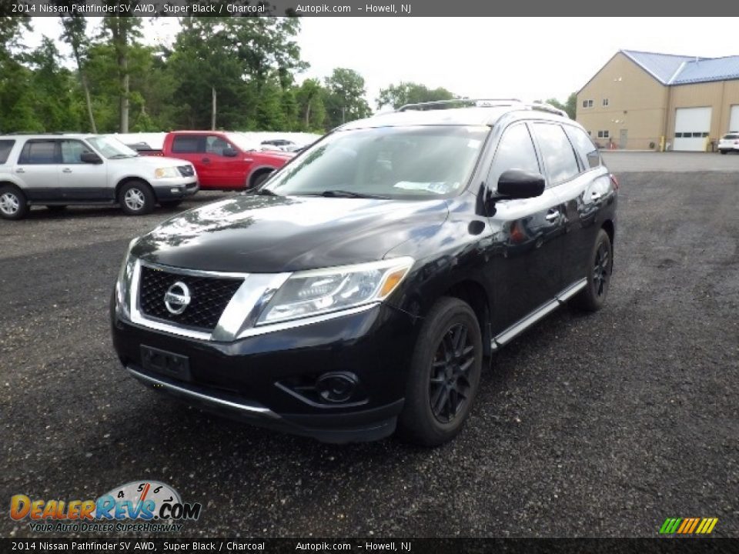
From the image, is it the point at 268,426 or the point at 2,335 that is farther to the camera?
the point at 2,335

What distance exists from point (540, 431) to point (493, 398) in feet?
1.48

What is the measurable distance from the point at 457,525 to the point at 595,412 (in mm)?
1336

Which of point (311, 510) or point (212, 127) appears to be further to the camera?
point (212, 127)

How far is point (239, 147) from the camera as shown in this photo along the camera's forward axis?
14.6 metres

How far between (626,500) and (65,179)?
1244 centimetres

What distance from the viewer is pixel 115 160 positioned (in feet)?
39.4

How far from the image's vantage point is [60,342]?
15.1 ft

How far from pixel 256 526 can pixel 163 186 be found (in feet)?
35.4

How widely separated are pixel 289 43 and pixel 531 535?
195 ft

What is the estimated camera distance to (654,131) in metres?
55.9

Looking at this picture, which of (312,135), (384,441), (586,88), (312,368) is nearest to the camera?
(312,368)

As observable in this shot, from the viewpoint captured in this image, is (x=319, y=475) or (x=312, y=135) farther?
(x=312, y=135)

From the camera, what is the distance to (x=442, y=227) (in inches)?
117

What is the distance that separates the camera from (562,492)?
2.62 meters

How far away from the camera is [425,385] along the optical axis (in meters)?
2.72

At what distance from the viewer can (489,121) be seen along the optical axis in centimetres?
380

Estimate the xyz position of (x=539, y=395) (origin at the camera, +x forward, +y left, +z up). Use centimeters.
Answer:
(356, -105, -74)

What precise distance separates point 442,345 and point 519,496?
786 millimetres

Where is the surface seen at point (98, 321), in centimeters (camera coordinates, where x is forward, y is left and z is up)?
(510, 241, -39)

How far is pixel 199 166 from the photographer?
14797 millimetres

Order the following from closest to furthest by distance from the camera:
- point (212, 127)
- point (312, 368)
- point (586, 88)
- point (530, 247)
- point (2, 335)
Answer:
point (312, 368) < point (530, 247) < point (2, 335) < point (212, 127) < point (586, 88)

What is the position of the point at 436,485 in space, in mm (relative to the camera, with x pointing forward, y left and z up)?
(2691, -312, -976)
